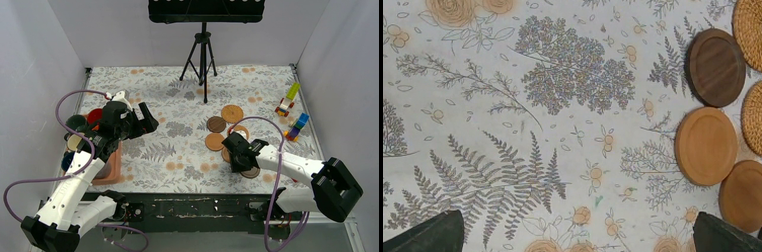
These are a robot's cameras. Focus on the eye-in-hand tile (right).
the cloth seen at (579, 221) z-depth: 39 cm
